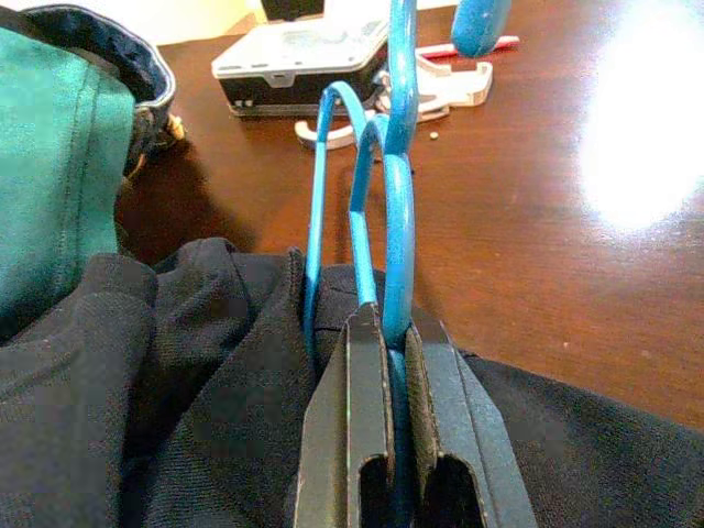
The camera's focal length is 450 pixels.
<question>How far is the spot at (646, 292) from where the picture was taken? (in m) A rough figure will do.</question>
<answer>Its depth is about 0.19 meters.</answer>
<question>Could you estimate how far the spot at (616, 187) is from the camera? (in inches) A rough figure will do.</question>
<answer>About 10 inches from the camera.</answer>
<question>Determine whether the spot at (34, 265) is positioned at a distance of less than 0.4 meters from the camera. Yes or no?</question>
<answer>Yes.</answer>
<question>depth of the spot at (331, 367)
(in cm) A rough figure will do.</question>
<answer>It's 8 centimeters away.</answer>
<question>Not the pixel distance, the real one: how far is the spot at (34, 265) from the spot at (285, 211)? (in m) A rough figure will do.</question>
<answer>Roughly 0.16 meters in a straight line.</answer>
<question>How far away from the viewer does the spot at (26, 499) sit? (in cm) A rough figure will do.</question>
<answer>About 9 centimeters from the camera.</answer>
